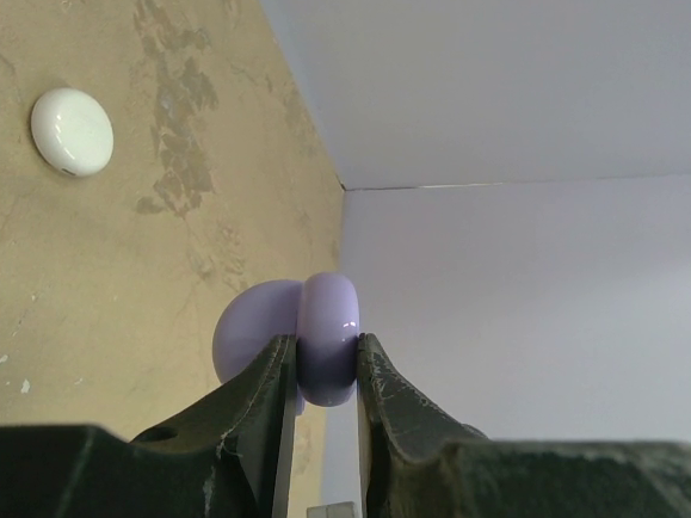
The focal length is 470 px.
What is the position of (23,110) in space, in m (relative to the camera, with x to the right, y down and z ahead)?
(-0.176, -0.081, 0.253)

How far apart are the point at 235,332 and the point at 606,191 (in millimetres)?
947

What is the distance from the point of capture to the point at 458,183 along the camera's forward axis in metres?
0.975

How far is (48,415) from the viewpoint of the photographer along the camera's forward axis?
0.867 feet

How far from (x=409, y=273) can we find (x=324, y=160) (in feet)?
0.910

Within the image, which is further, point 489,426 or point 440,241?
point 440,241

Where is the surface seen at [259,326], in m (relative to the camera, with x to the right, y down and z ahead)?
(-0.030, 0.023, 0.161)

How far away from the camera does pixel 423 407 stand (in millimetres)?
87

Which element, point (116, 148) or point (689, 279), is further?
point (689, 279)

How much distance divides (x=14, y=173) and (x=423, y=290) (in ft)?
2.424

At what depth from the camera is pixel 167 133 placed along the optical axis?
15.03 inches

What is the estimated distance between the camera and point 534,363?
0.808 m

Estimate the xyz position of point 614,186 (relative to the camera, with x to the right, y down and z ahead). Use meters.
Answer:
(0.534, -0.143, 0.910)

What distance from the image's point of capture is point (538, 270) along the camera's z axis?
87.3cm

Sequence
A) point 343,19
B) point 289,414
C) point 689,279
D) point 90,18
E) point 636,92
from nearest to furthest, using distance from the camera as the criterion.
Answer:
1. point 289,414
2. point 90,18
3. point 343,19
4. point 636,92
5. point 689,279

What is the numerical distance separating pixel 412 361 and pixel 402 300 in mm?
120

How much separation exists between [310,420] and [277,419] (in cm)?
68.7

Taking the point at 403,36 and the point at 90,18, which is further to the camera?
the point at 403,36

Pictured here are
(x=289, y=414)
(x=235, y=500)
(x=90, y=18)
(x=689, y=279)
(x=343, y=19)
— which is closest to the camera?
(x=235, y=500)

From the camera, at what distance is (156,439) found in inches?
2.73

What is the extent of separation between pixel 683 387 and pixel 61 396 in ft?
2.897

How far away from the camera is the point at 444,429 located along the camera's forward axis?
75 mm

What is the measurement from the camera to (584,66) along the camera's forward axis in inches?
26.24
